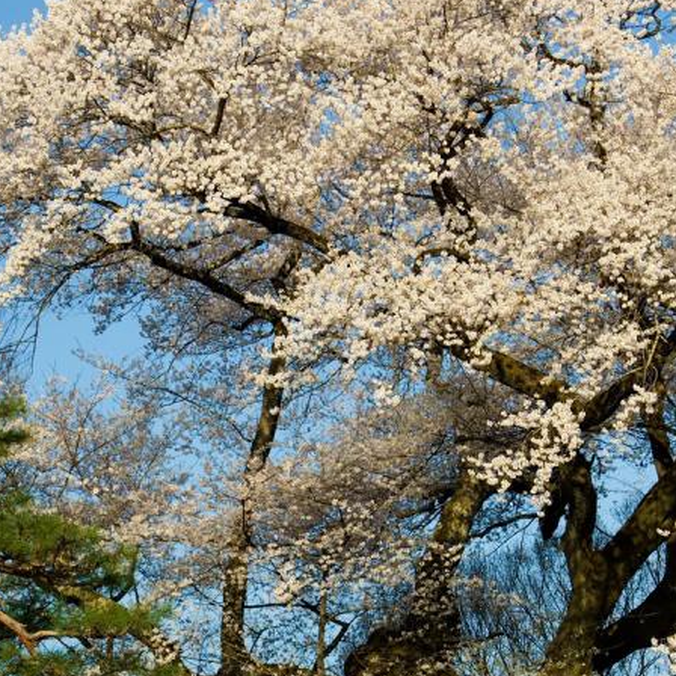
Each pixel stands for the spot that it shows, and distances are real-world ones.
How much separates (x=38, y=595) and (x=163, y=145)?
6.96m

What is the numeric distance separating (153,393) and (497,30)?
7169 millimetres

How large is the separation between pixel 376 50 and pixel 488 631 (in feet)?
32.1

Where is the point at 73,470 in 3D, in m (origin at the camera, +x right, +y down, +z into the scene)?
(-3.63, 1.82, 21.38)

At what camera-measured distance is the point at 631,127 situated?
20.1 meters

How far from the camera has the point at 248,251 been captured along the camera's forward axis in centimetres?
2148

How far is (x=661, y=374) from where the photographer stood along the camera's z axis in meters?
18.4

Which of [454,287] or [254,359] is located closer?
[454,287]

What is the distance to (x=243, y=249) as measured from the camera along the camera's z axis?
68.4ft

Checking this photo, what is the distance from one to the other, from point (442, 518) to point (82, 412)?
521 cm

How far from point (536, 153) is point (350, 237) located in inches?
105

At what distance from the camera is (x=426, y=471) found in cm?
2158

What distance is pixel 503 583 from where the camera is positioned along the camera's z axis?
26.5 m

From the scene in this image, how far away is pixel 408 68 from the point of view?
19.6 meters

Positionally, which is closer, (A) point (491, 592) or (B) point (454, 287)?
(B) point (454, 287)

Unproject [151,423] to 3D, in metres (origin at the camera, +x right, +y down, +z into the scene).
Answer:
(-2.64, 1.22, 22.10)

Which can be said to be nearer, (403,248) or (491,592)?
(403,248)

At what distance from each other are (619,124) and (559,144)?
129 centimetres

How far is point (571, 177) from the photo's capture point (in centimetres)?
1864

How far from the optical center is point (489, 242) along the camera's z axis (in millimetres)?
19422

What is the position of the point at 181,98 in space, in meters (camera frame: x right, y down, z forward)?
(-1.97, -3.03, 19.86)
